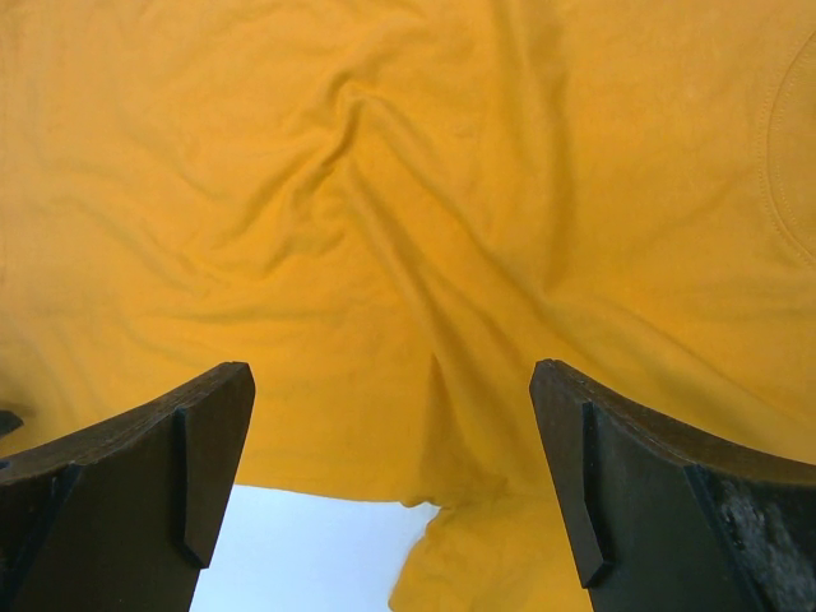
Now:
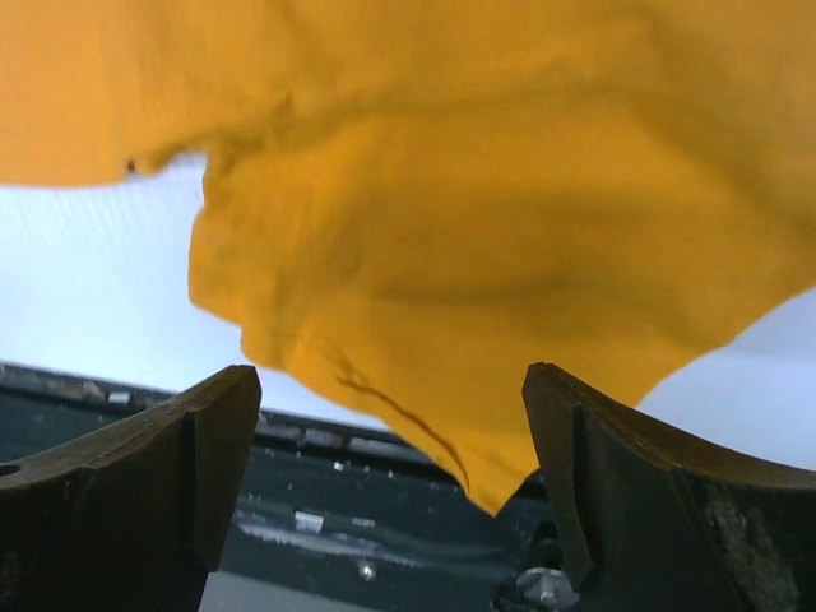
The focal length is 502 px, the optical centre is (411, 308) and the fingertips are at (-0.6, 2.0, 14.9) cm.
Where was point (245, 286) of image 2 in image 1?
[440, 605]
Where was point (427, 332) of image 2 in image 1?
out of view
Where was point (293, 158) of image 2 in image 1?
[495, 520]
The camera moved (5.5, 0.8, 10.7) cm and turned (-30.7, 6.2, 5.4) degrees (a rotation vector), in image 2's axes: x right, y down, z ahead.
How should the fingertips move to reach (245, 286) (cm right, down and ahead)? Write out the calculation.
In image 1: (440, 605)
Lens distortion: small
Without the rotation = (440, 605) rotated by (30.7, -6.2, -5.4) degrees = (396, 306)
Parallax in x = 396 - 245 = 151 px
Pixels from centre = 396 - 411 = -15 px
Depth = (focal length × move right - pixels from centre × move ahead) / parallax = (502 × 5.5 - (-15) × 10.7) / 151 = (2761 - (-160.5)) / 151 = 2921.5 / 151 = 19.3 cm
Right of the camera = (x - centre x) × depth / focal length = (245 - 411) × 19.3 / 502 = -6.4 cm
Down from the camera = (y - centre y) × depth / focal length = (286 - 308) × 19.3 / 502 = -0.8 cm
From the fingertips = (right, down, depth) - fingertips = (-6.4, -0.8, 19.3) - (-0.6, 2.0, 14.9) = (-5.8, -2.8, 4.4) cm
Is that point where the fingertips would close? no
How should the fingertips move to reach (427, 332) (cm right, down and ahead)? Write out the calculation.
In image 1: out of view, so can't triangulate
Depth ≈ 18.4 cm
Right of the camera = (x - centre x) × depth / focal length = (427 - 411) × 18.4 / 502 = 0.6 cm
Down from the camera = (y - centre y) × depth / focal length = (332 - 308) × 18.4 / 502 = 0.9 cm
From the fingertips = (right, down, depth) - fingertips = (0.6, 0.9, 18.4) - (-0.6, 2.0, 14.9) = (1.2, -1.1, 3.5) cm
Is that point where the fingertips would close? no
